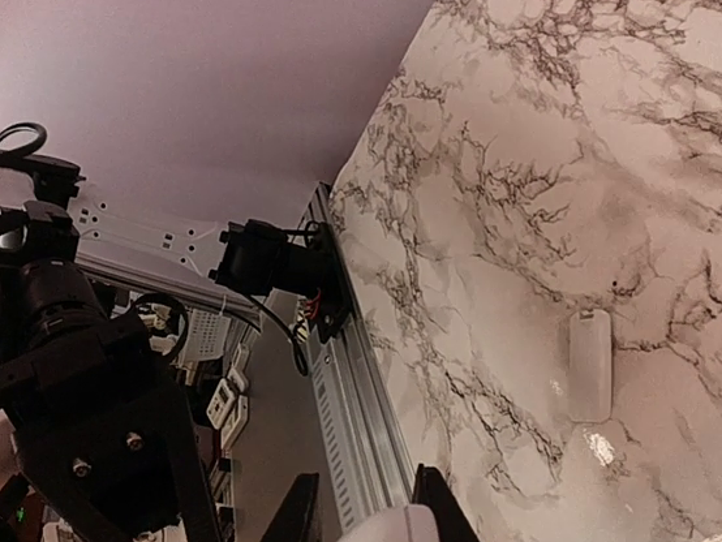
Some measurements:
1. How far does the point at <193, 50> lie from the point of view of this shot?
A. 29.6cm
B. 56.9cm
B. 56.9cm
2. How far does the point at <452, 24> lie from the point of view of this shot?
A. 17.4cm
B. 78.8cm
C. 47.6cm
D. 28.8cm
C. 47.6cm
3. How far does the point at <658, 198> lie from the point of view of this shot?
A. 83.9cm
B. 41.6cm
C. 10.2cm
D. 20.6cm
D. 20.6cm
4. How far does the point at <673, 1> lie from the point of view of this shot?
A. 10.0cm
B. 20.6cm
B. 20.6cm
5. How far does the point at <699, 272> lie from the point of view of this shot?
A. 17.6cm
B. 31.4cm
A. 17.6cm
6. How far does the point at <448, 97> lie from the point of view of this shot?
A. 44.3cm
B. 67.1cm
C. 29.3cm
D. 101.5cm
A. 44.3cm
